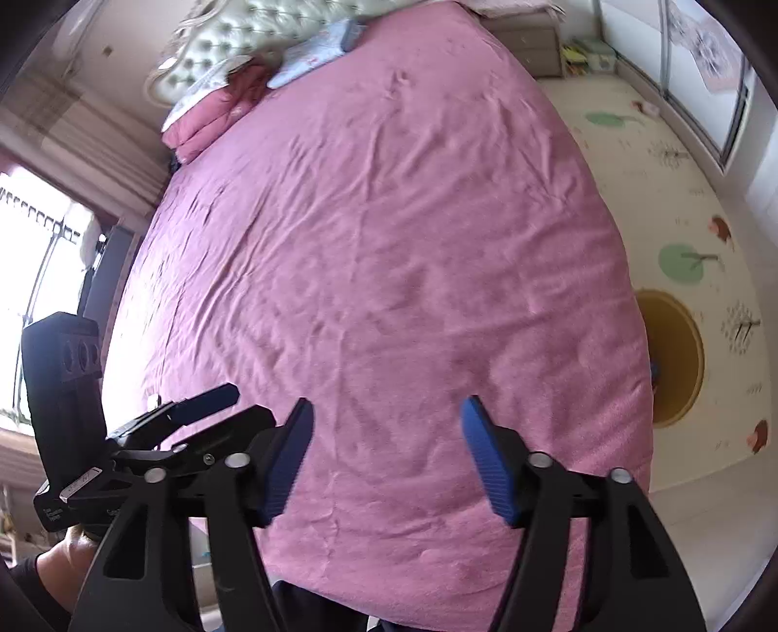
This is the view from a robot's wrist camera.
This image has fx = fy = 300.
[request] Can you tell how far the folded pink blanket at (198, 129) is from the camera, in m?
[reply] 1.121
